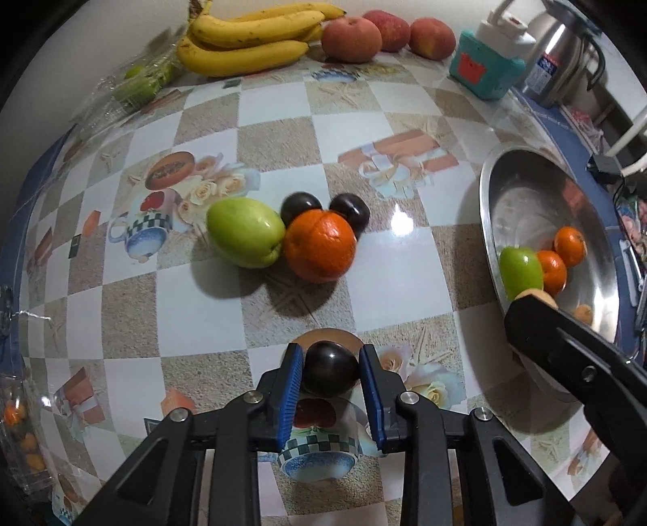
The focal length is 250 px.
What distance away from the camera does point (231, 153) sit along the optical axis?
0.561 ft

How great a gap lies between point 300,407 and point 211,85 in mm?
330

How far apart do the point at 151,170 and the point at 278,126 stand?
0.406 ft

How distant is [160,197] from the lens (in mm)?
161

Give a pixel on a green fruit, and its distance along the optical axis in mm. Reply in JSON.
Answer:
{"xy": [245, 231], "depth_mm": 121}

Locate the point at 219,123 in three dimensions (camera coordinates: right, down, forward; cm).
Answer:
(-9.9, -14.9, 17.8)

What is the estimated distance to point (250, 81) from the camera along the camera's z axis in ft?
0.637

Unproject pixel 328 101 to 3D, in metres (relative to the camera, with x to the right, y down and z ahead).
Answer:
(0.000, -0.172, 0.186)

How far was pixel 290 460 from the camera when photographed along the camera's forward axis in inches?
4.86

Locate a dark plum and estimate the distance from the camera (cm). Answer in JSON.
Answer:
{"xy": [330, 367], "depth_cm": 11.4}

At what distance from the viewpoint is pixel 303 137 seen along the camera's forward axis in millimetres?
175

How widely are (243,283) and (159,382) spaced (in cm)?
9.3

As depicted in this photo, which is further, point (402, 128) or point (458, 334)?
point (402, 128)

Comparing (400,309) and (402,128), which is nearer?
(400,309)

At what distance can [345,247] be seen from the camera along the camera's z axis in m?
0.122

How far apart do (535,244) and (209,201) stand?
0.906 ft

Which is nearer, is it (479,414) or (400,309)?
(479,414)

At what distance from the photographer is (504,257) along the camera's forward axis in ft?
0.446

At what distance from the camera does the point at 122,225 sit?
6.12 inches
